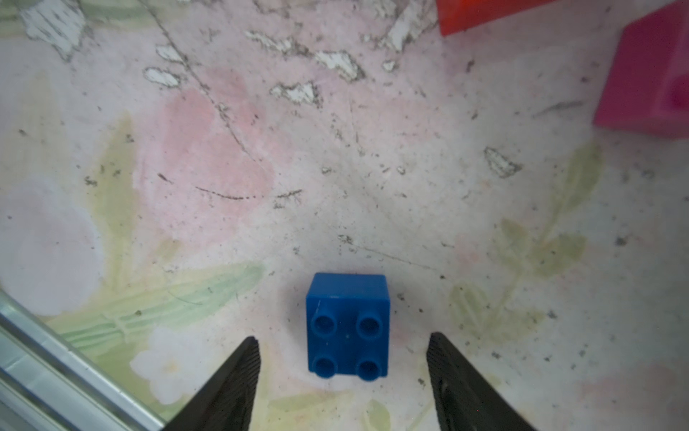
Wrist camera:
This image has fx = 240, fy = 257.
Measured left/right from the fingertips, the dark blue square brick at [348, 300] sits 2 millimetres to the right.
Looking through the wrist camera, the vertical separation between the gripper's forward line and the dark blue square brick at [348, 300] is 21 millimetres up.
